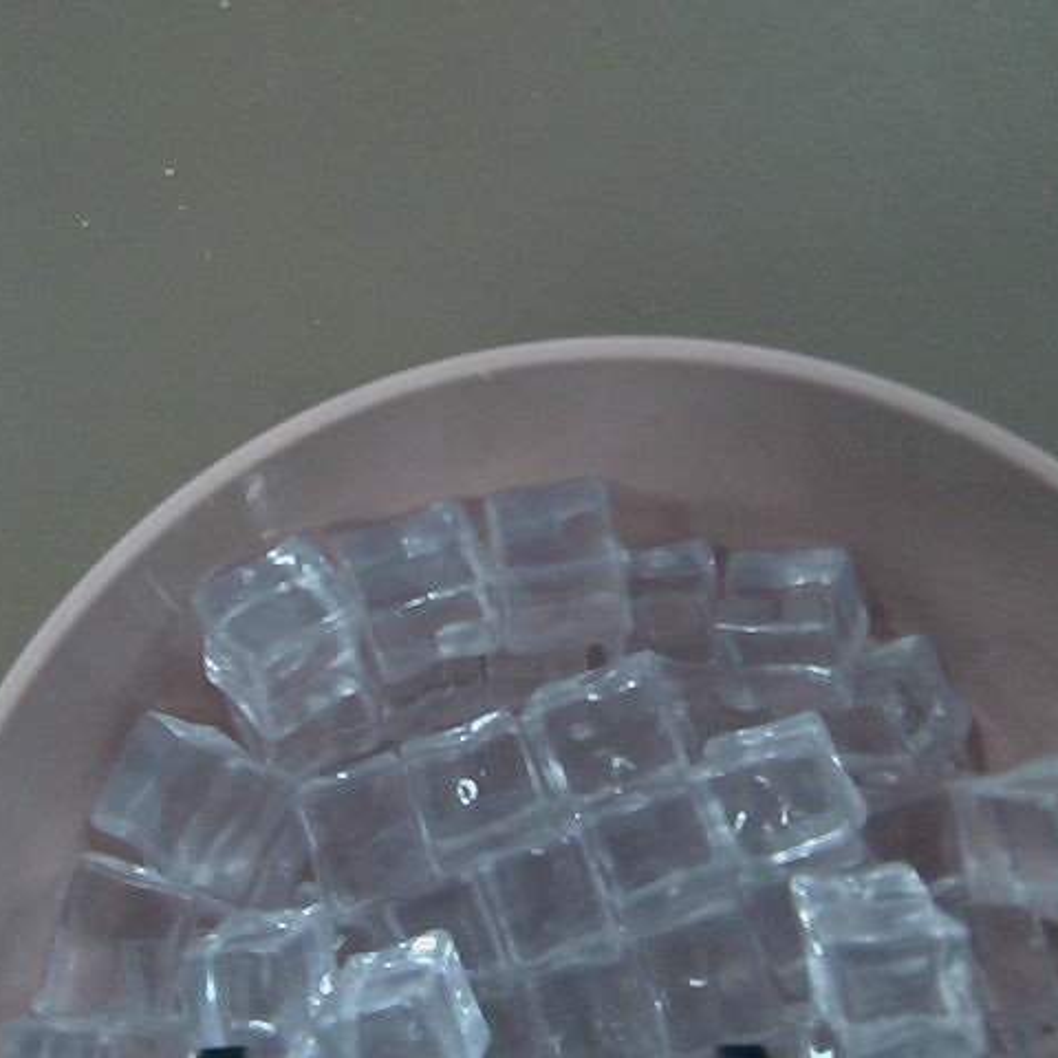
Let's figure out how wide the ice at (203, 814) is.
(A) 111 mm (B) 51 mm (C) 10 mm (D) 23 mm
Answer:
(D) 23 mm
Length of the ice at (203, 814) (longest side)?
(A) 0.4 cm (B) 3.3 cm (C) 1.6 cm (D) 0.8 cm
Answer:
(B) 3.3 cm
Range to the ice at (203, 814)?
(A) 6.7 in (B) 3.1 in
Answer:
(A) 6.7 in
